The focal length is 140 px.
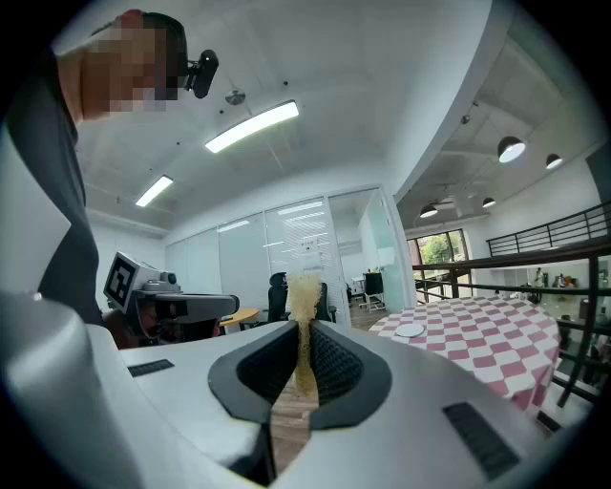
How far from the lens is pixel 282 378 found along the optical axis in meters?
0.078

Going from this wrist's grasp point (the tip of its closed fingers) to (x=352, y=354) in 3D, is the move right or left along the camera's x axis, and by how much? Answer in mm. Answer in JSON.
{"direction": "right", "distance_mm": 29}

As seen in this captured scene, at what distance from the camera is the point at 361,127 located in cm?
202.5

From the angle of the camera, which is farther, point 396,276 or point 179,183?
point 179,183

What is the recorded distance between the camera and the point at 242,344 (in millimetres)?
64

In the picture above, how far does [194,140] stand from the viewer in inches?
66.34

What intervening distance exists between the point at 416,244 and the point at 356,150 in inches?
169.79

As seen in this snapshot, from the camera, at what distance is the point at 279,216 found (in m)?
2.366

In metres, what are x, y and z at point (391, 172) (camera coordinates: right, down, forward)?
(1.357, -1.194, 1.928)

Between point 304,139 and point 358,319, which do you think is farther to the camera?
point 358,319

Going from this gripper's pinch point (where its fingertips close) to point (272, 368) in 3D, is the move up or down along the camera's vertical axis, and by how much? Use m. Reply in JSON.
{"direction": "down", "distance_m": 0.019}

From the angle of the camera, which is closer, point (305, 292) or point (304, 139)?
point (305, 292)

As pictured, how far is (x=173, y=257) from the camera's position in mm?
2917

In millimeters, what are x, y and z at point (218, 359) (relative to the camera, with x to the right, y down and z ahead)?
(-38, 48, 47)

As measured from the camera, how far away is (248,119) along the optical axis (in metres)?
1.218

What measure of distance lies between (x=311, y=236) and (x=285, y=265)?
612 mm

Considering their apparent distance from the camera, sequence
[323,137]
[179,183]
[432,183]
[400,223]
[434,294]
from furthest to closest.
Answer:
1. [432,183]
2. [179,183]
3. [323,137]
4. [400,223]
5. [434,294]

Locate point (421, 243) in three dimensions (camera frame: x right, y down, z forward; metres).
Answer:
(4.322, -0.180, 4.551)

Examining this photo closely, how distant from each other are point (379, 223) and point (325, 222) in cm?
107.9

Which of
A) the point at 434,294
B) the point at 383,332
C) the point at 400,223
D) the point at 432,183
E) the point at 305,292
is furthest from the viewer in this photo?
the point at 432,183

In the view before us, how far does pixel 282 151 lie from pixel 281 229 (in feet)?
5.277

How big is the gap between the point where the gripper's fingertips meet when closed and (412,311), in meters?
1.142

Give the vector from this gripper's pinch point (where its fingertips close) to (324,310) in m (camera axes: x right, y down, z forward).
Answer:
(0.242, 0.768, 1.673)

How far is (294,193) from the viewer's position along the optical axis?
2370mm

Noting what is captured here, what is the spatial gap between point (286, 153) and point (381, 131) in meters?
1.739

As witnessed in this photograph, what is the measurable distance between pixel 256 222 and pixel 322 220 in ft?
3.803

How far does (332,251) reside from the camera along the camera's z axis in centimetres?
210.6
